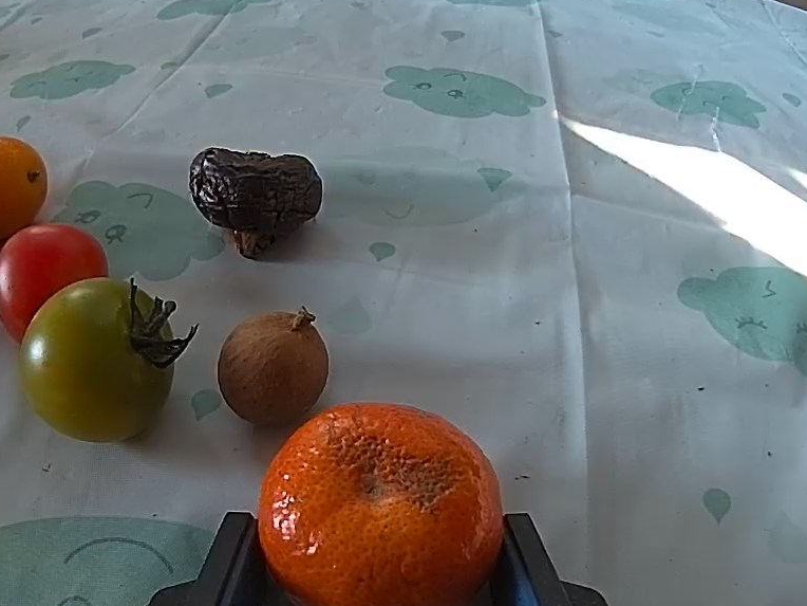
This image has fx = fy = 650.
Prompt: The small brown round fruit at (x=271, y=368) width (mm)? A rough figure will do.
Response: 24 mm

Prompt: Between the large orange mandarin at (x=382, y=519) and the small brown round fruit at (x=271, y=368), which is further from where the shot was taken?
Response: the small brown round fruit

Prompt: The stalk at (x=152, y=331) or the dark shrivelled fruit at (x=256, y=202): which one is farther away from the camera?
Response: the dark shrivelled fruit

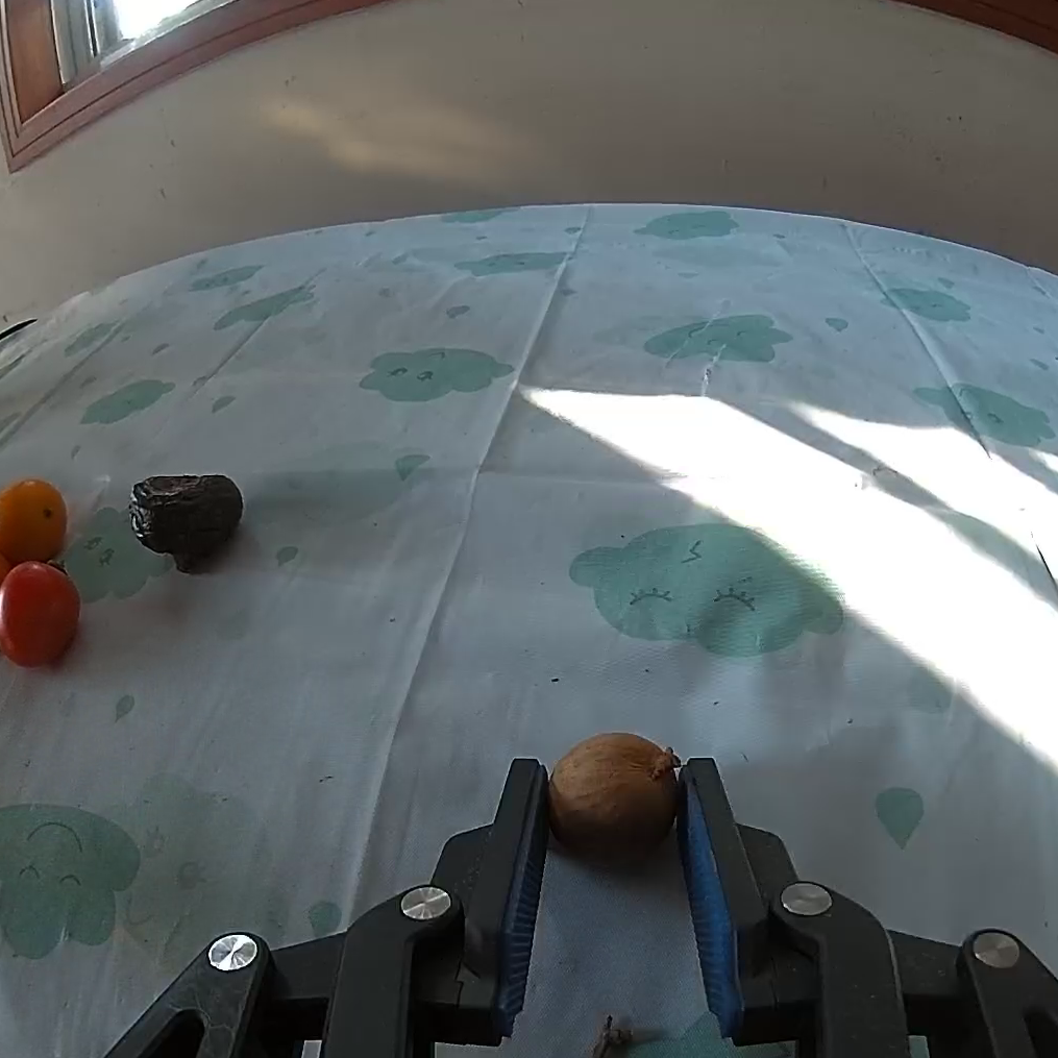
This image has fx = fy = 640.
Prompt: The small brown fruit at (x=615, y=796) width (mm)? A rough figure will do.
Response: 23 mm

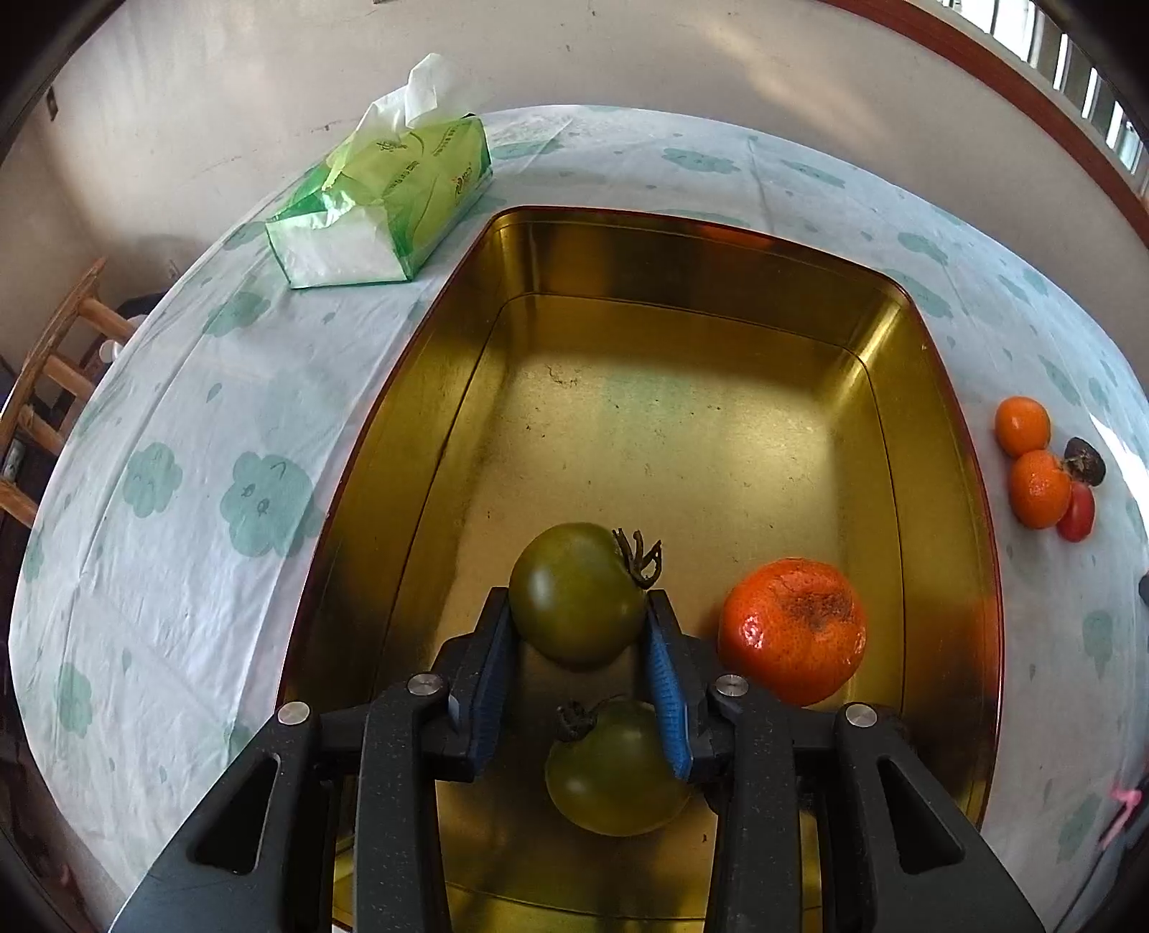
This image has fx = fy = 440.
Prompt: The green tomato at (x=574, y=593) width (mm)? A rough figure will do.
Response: 35 mm

